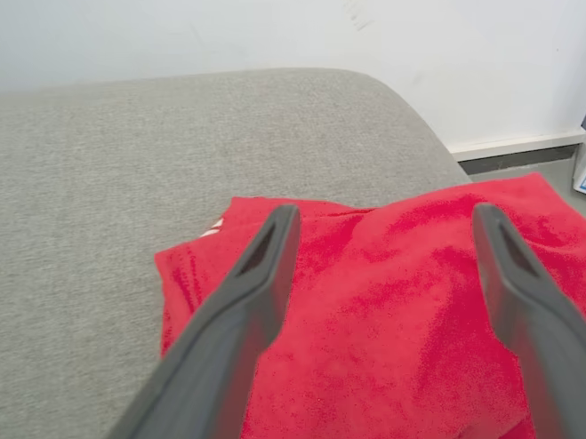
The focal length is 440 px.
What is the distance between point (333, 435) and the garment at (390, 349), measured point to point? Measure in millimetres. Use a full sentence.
The segment joining point (333, 435) and the garment at (390, 349) has a length of 37 mm.

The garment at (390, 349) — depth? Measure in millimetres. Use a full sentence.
The garment at (390, 349) sits 169 mm from the camera.

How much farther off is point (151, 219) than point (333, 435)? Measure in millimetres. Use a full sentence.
Measured from the camera, point (151, 219) sits behind point (333, 435) by 110 mm.

